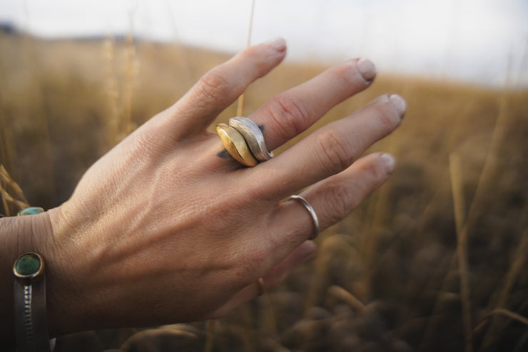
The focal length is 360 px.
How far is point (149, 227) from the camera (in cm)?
14.8
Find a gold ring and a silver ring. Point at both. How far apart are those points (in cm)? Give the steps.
Gold ring: at (235, 145), depth ≈ 14.2 cm
Silver ring: at (311, 214), depth ≈ 15.9 cm
Difference across the image ≈ 4.3 cm
Depth difference = 15.9 − 14.2 = 1.7 cm
Straight-line distance = √(difference across the image² + depth difference²) = √(4.3² + 1.7²) = 4.6 cm
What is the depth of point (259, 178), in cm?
14.5
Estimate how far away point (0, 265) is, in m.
0.136
